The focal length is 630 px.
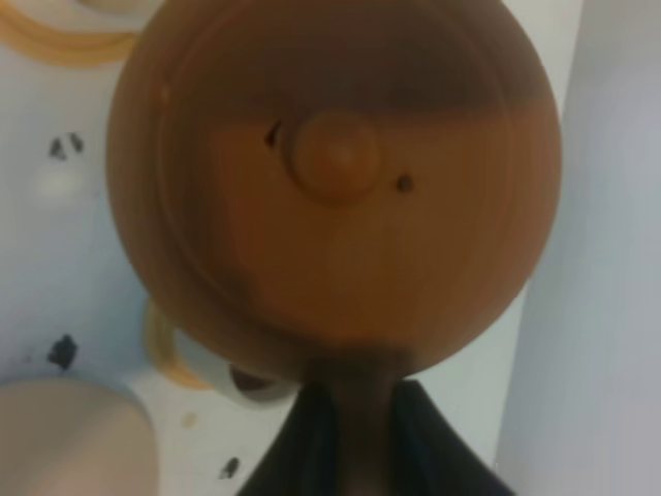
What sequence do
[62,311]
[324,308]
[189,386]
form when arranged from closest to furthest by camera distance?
[324,308] < [62,311] < [189,386]

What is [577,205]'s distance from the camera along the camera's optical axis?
46.3 centimetres

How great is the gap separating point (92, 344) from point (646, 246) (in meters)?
0.37

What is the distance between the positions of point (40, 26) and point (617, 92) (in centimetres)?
37.4

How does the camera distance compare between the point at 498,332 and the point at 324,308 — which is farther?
the point at 498,332

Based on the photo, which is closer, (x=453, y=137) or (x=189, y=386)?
(x=453, y=137)

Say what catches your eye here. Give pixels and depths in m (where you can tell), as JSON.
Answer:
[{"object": "pale disc", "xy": [62, 439], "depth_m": 0.219}, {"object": "half-hidden cup", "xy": [212, 364]}]

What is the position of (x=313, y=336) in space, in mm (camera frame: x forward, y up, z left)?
(118, -16, 4)

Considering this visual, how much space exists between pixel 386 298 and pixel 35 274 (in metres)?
0.14

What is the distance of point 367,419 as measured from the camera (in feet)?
0.34

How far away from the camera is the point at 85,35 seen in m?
0.19

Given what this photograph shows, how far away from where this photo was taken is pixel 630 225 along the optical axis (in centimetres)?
44.0

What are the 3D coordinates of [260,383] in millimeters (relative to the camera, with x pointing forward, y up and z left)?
(244, -52, 28)

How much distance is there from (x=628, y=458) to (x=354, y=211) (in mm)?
440

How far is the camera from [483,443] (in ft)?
1.60

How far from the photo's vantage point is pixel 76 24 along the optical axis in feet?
0.61

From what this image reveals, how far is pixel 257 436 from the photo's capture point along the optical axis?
0.977 ft

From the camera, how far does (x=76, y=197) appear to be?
20.7 cm
